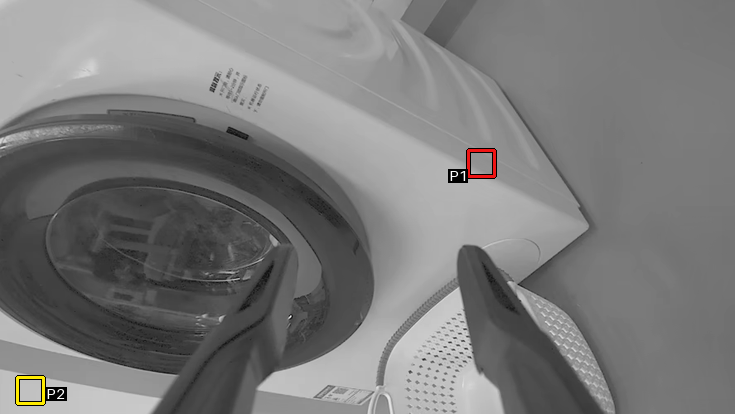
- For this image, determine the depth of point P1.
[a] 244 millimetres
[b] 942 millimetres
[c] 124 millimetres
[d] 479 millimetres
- [d]
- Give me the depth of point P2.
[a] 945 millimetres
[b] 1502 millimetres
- [b]
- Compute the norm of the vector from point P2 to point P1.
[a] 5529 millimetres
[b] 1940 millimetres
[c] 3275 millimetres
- [b]
